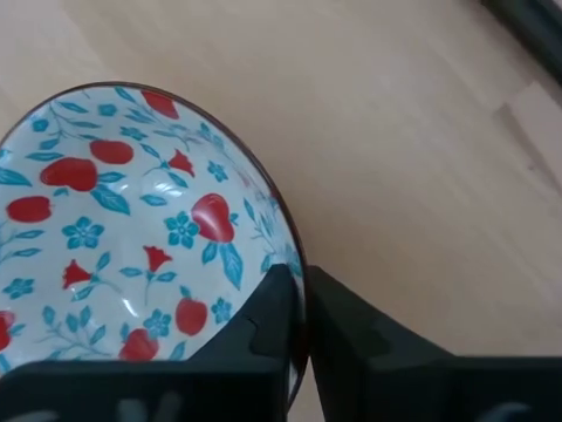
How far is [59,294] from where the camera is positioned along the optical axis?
0.163 meters

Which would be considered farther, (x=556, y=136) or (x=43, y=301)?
(x=556, y=136)

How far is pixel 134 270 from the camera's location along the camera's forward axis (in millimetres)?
173

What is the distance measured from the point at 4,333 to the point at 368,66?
10.82 inches

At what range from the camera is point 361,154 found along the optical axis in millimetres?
288

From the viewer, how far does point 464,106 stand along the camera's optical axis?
27.2 centimetres

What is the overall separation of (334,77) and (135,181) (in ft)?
0.612

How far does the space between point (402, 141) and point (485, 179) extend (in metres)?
0.062

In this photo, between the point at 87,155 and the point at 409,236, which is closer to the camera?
the point at 87,155

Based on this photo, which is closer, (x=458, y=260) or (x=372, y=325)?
(x=372, y=325)

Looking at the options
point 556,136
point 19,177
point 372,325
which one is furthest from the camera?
point 556,136

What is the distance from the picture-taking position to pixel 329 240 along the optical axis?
295 mm

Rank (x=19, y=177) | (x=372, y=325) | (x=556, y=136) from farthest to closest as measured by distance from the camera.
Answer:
(x=556, y=136) > (x=19, y=177) > (x=372, y=325)

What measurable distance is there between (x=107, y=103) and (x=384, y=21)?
8.90 inches

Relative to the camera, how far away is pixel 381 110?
0.284 metres

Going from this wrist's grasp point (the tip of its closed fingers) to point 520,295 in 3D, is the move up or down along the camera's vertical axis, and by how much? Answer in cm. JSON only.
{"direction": "down", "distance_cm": 3.9}

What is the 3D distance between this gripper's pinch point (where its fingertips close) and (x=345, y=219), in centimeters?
18.8

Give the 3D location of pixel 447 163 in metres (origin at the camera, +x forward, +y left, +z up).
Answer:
(0.275, -0.118, 0.034)

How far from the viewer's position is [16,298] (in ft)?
0.506

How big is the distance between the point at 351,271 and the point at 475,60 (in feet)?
0.564

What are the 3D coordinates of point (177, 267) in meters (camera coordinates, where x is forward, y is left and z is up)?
(0.171, 0.048, -0.026)

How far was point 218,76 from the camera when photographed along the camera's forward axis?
31.3cm

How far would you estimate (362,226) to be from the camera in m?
0.289

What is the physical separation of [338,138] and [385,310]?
13.3 centimetres

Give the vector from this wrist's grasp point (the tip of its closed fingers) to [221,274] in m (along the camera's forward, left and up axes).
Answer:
(0.055, 0.030, -0.009)

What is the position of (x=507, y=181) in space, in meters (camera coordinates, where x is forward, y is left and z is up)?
(0.267, -0.154, 0.020)

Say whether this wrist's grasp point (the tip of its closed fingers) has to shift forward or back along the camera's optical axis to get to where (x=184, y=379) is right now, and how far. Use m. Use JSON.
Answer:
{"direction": "back", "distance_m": 0.074}
